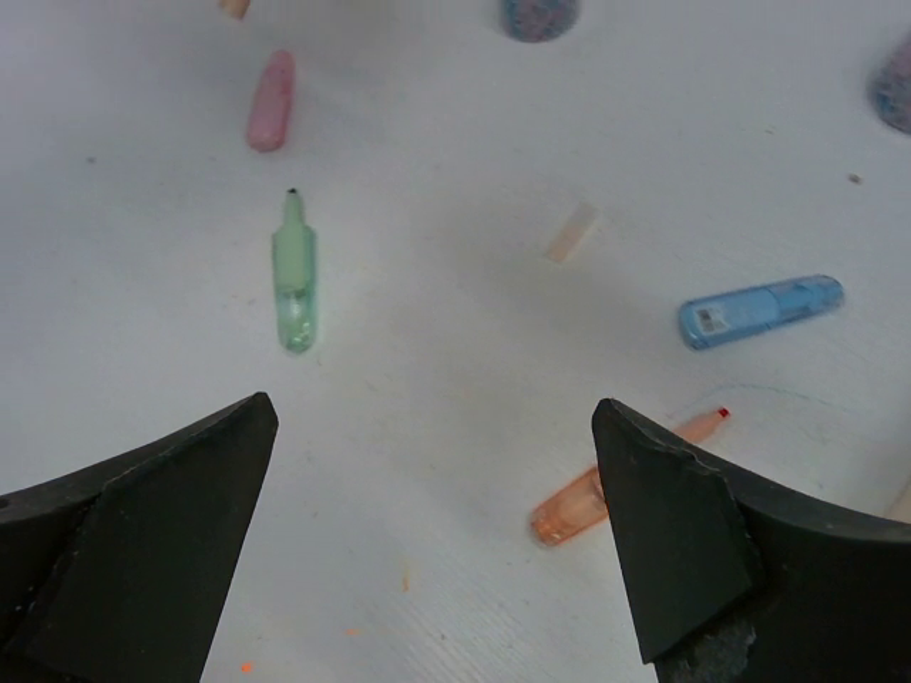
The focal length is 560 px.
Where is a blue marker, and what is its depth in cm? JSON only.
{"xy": [757, 312], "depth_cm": 29.5}
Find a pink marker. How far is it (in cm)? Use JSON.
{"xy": [268, 100], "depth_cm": 40.4}
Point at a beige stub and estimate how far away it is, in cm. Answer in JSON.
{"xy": [572, 232], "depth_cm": 34.2}
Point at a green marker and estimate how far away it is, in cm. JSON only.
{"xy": [295, 275], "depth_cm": 35.2}
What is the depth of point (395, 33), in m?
0.417
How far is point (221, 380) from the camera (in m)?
0.351
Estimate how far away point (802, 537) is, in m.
0.063
